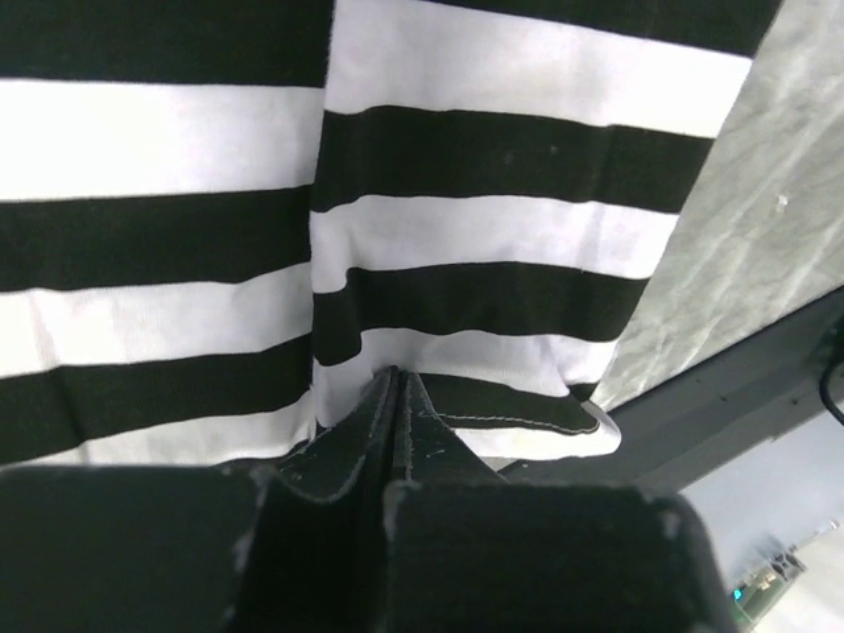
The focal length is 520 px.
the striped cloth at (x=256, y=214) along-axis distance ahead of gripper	0.010 m.
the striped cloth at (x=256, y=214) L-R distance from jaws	Left 0.031 m.
